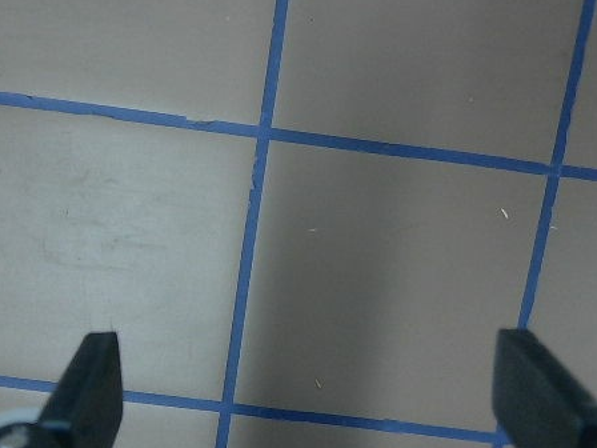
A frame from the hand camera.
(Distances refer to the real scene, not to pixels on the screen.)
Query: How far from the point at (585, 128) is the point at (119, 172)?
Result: 0.384 m
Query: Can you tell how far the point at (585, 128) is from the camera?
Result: 0.522 m
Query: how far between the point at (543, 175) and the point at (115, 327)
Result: 0.374 m
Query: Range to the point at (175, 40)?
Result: 0.471 m
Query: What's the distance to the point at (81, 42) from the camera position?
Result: 0.466 m
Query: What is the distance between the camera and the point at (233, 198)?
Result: 0.497 m
